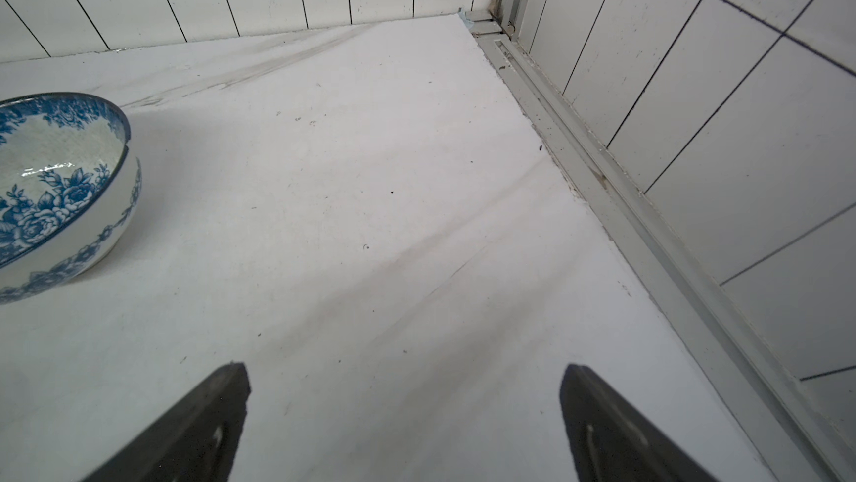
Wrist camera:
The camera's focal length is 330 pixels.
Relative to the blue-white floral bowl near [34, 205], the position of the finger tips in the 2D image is lower.
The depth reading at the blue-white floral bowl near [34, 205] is 20.1 cm.
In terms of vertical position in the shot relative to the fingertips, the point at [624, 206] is further up.
